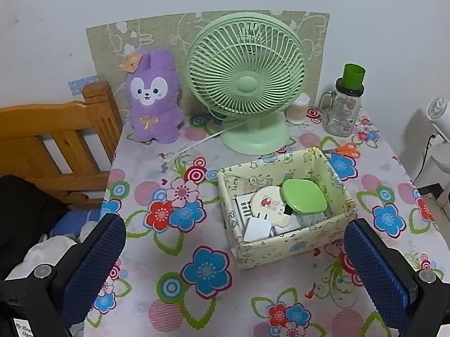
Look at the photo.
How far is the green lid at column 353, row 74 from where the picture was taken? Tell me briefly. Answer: Roughly 54.1 cm.
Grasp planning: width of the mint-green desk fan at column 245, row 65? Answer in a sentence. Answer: It's about 21.4 cm across.
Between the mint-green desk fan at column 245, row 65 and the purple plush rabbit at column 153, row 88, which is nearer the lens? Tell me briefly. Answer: The mint-green desk fan, it seems.
